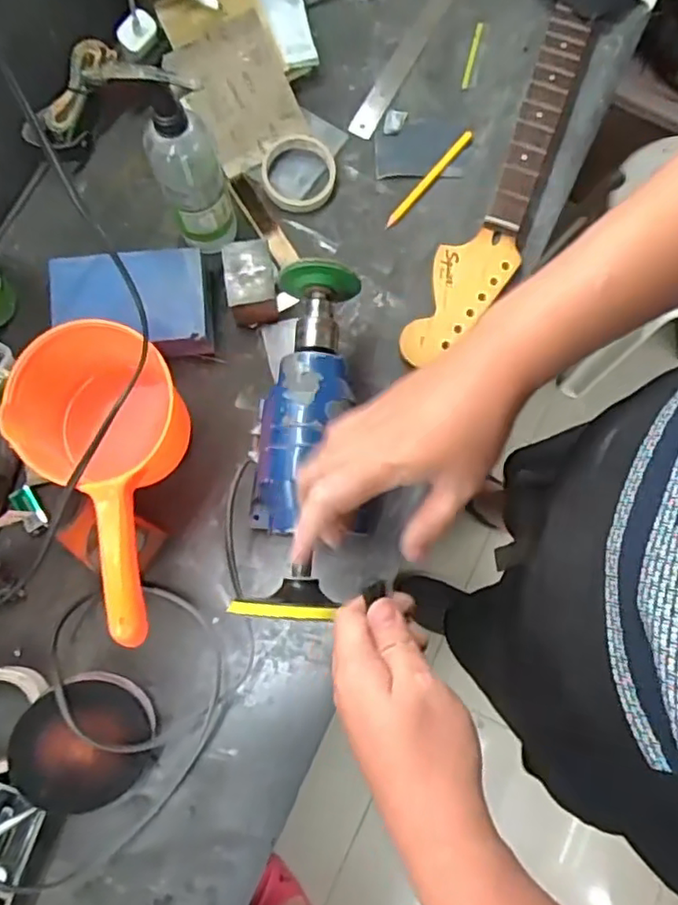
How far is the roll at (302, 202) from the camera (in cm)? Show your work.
Edges: (299, 134), (299, 214)
Physical size ≈ 9.4 cm
Size in the image = 214 − 134 = 80 px
Focal length ≈ 610 px
Distance from the camera = focal length × physical size ÷ size in the image = 610 × 9.4 ÷ 80 = 71.7 cm
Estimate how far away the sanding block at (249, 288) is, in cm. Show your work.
Edges: (245, 240), (257, 326)
Physical size ≈ 9.5 cm
Size in the image = √((257 − 245)² + (326 − 240)²) = 87 px
Distance from the camera = focal length × physical size ÷ size in the image = 610 × 9.5 ÷ 87 = 66.6 cm
